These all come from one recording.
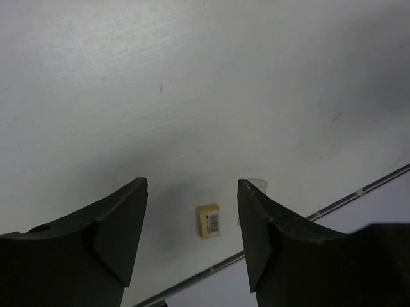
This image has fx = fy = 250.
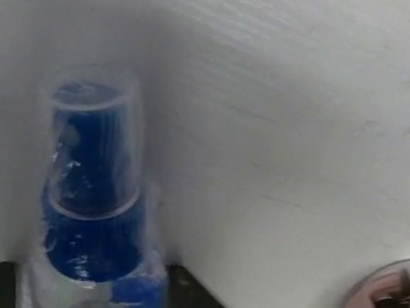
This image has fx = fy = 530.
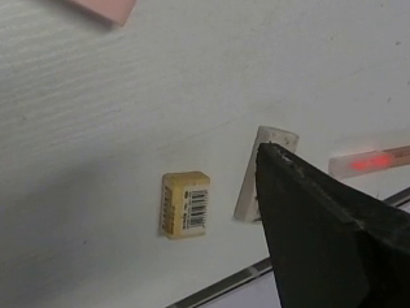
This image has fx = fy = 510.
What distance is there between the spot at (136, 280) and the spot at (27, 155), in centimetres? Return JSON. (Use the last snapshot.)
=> {"answer_cm": 9.6}
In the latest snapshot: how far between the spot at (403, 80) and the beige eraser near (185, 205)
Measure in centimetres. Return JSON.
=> {"answer_cm": 16.8}
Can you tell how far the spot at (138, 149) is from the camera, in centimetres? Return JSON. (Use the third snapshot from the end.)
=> {"answer_cm": 23.3}
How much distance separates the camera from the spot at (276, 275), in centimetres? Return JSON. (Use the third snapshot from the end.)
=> {"answer_cm": 7.3}
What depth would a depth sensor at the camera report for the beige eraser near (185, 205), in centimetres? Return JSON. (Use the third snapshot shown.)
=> {"answer_cm": 26.9}
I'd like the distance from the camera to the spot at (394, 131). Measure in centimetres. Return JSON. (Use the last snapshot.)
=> {"answer_cm": 34.7}
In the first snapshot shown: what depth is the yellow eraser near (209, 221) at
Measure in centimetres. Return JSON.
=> {"answer_cm": 25.8}
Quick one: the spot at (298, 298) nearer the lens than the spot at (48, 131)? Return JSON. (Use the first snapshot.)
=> {"answer": true}
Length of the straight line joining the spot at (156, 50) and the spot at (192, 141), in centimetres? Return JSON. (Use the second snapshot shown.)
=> {"answer_cm": 2.3}
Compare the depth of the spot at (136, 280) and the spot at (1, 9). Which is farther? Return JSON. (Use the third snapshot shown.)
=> {"answer": "spot at (136, 280)"}
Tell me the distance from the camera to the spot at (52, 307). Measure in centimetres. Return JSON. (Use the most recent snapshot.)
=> {"answer_cm": 26.3}
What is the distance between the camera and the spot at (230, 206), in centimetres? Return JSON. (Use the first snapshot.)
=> {"answer_cm": 27.5}
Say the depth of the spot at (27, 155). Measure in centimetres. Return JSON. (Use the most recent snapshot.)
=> {"answer_cm": 23.2}
